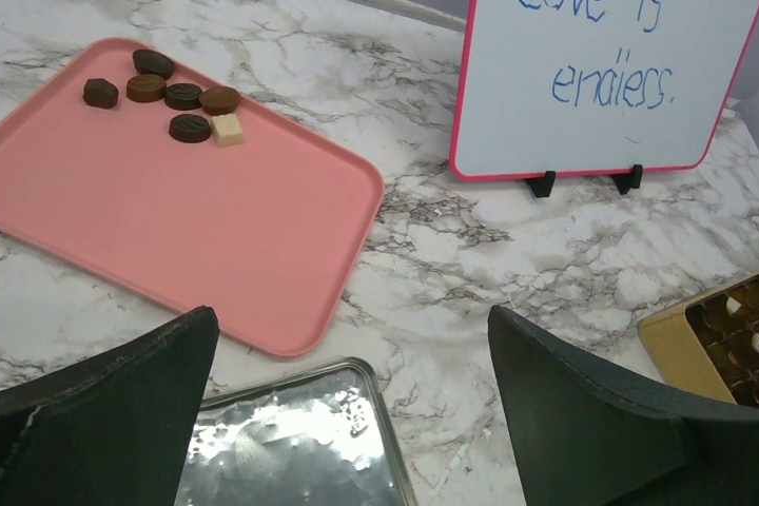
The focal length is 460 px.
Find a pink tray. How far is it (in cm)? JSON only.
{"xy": [225, 229], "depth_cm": 39.7}
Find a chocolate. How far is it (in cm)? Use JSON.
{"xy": [190, 127], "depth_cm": 41.3}
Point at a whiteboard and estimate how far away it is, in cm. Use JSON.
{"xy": [597, 78], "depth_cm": 50.2}
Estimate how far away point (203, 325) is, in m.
0.136
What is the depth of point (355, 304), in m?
0.411
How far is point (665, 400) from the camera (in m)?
0.073
